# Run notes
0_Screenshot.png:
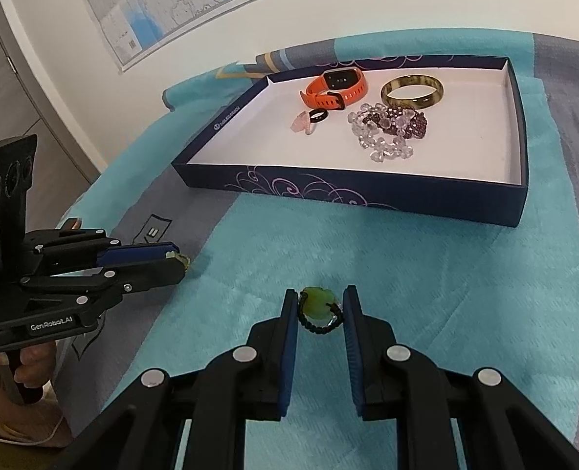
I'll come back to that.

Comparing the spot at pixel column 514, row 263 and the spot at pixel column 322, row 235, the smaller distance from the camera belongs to the spot at pixel column 514, row 263.
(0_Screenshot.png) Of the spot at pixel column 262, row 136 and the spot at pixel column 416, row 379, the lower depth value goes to the spot at pixel column 416, row 379.
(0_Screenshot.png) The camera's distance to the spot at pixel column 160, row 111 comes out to 697mm.
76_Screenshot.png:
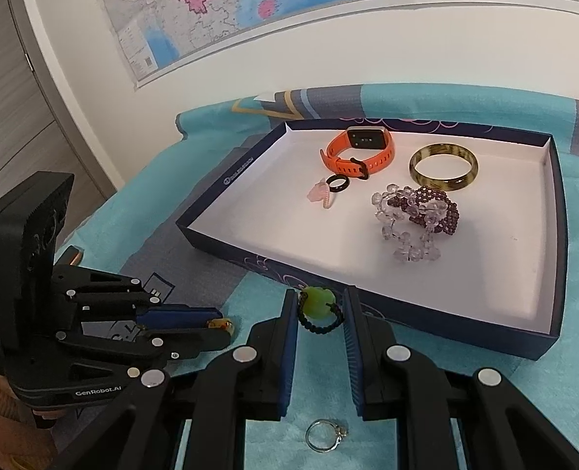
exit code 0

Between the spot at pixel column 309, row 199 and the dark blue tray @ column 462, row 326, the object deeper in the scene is the spot at pixel column 309, row 199.
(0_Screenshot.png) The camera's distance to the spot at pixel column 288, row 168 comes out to 193mm.
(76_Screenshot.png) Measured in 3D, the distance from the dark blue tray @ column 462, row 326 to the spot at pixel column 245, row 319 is 141mm.
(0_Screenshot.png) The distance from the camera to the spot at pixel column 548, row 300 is 100mm.
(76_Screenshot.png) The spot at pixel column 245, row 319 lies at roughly 204mm from the camera.
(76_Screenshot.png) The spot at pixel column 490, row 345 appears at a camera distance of 121mm.
